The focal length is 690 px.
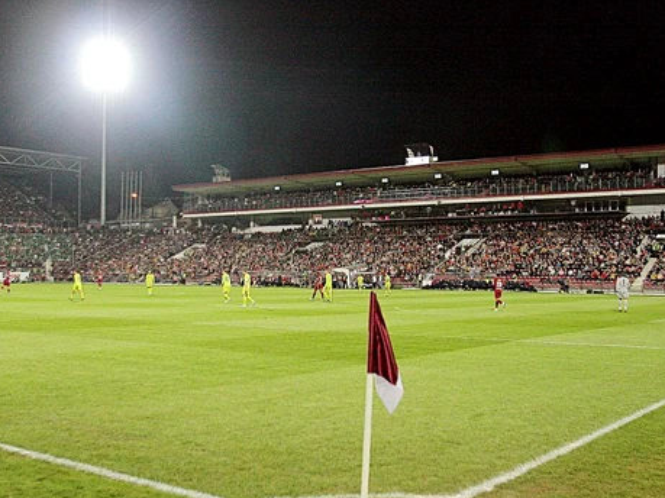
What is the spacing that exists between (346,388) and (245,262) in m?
65.8

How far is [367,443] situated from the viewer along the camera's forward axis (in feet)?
16.9

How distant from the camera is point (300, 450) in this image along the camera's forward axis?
6.84m

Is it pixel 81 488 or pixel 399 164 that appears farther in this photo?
pixel 399 164

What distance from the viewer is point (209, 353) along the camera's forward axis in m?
14.5

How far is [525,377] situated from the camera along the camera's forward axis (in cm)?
1178

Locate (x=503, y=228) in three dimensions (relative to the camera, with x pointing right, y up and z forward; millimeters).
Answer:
(17118, 2096, 69899)

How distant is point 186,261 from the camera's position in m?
79.1

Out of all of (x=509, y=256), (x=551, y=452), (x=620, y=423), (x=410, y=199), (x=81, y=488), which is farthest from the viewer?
(x=410, y=199)

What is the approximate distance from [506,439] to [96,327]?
1561 cm

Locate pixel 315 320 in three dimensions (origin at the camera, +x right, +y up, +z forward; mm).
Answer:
(-600, -2470, 23864)

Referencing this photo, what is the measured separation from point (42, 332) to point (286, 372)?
9.90 meters

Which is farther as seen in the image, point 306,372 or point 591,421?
point 306,372

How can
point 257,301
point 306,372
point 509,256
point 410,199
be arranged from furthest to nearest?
1. point 410,199
2. point 509,256
3. point 257,301
4. point 306,372

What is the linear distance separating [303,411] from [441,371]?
4.34 m

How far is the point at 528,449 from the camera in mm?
7008

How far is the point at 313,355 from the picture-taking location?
1437cm

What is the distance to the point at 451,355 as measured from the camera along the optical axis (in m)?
14.7

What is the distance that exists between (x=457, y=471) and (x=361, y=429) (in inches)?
72.6

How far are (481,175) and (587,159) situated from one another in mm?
11810

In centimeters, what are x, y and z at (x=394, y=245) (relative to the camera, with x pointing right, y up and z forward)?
(638, 36, 7132)

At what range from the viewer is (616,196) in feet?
212

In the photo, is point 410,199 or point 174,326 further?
point 410,199
